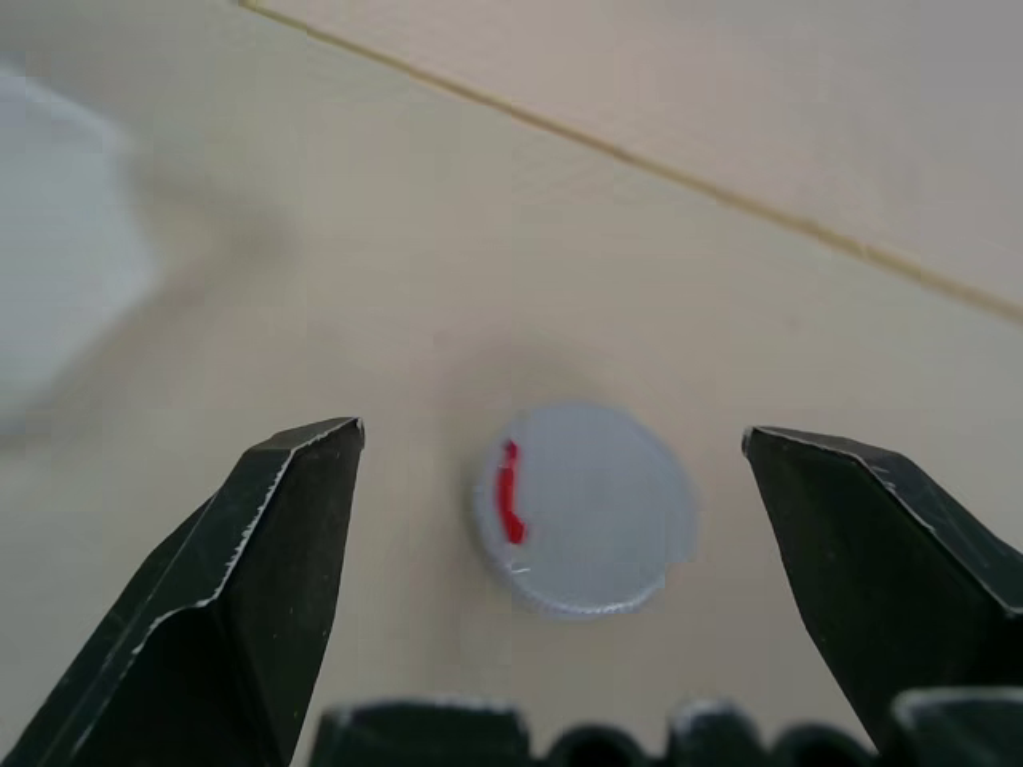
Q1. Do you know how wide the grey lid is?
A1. About 5.2 centimeters

